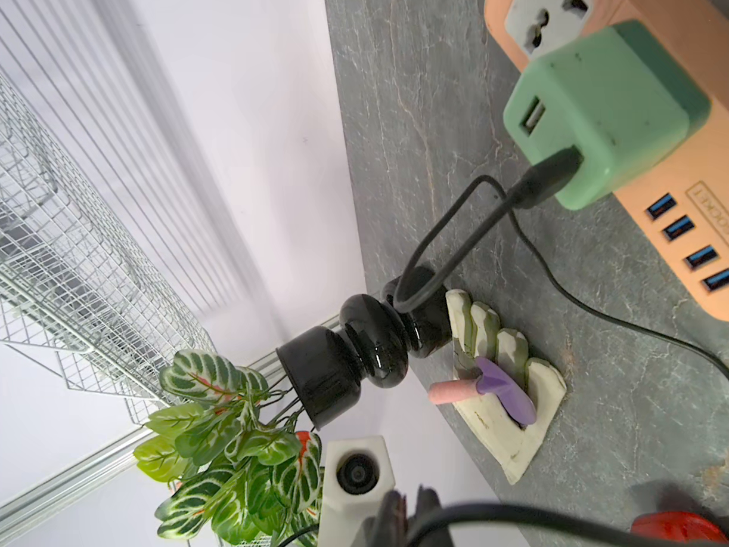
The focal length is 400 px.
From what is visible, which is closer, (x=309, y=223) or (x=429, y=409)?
(x=309, y=223)

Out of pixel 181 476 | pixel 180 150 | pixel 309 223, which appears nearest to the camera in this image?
pixel 181 476

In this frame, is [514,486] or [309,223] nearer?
[514,486]

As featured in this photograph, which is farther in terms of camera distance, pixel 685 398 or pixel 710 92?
pixel 685 398

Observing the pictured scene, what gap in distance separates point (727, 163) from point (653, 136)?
1.34 inches

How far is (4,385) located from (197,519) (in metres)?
0.412

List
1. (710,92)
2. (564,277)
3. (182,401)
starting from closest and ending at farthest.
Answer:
1. (710,92)
2. (564,277)
3. (182,401)

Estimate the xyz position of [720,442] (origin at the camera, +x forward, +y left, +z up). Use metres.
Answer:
(0.189, -0.186, -0.082)

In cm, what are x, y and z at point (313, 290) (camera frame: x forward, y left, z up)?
(74.7, 8.8, -2.9)

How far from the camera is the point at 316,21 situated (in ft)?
1.483

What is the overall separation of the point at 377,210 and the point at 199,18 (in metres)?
0.256

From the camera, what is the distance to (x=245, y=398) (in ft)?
1.230

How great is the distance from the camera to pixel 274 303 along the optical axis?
72.0 cm

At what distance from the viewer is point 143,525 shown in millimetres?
688

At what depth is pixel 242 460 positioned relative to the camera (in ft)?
1.093

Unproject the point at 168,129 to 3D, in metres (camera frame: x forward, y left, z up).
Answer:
(0.462, 0.208, 0.145)

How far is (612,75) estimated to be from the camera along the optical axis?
109 mm

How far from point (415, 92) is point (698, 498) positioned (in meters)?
0.321

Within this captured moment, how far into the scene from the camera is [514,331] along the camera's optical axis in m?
0.322

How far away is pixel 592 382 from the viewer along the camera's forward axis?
0.264 metres

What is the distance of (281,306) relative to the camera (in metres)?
0.735

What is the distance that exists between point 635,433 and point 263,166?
1.580ft

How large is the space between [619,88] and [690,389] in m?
0.169
